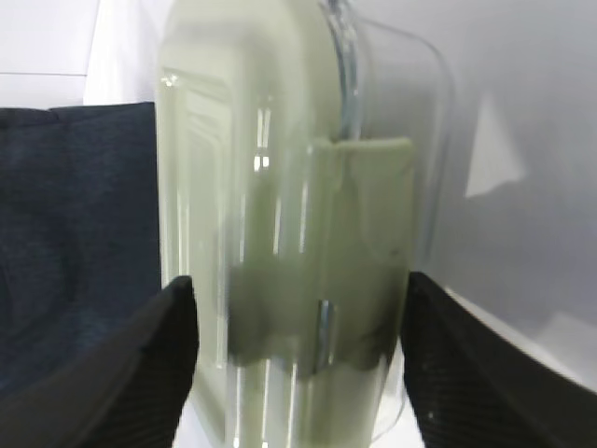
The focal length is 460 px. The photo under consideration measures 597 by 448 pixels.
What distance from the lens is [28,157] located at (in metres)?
0.308

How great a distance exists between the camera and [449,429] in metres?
0.086

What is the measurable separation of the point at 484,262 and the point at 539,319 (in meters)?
0.019

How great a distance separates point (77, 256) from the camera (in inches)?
12.26

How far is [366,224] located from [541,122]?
46 mm

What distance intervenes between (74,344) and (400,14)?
29.6cm

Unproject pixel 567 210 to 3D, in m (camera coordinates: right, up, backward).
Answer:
(0.058, -0.001, -0.101)

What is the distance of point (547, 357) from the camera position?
110 mm

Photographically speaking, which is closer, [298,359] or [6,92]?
[298,359]

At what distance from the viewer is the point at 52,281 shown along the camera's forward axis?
297 mm

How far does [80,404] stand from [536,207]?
0.099 metres

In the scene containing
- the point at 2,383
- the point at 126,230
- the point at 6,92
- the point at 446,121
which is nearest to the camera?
the point at 446,121

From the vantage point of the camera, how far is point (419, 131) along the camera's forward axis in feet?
0.437

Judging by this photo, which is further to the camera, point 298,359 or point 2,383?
point 2,383

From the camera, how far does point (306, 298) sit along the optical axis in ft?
0.328

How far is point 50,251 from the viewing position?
0.299 m

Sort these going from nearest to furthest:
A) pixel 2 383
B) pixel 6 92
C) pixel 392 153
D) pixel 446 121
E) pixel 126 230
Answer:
1. pixel 392 153
2. pixel 446 121
3. pixel 2 383
4. pixel 126 230
5. pixel 6 92

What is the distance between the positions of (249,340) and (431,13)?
0.098 meters

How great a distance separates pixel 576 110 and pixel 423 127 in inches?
1.66

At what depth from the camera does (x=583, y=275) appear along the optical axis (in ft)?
0.327

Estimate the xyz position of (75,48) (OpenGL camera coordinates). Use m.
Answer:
(-0.349, 0.246, -0.715)

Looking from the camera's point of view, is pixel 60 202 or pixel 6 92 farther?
pixel 6 92

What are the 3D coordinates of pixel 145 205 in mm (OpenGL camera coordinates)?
(-117, 1, -345)
